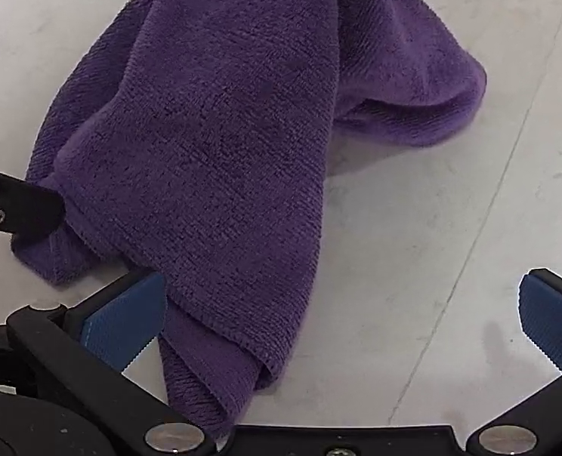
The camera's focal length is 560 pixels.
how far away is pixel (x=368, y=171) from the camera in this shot 271 millimetres
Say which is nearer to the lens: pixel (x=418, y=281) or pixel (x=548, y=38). pixel (x=418, y=281)
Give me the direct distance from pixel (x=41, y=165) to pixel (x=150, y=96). 78 millimetres
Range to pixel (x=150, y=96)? 226 millimetres
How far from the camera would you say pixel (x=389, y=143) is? 280 millimetres
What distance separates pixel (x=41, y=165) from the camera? 262 millimetres
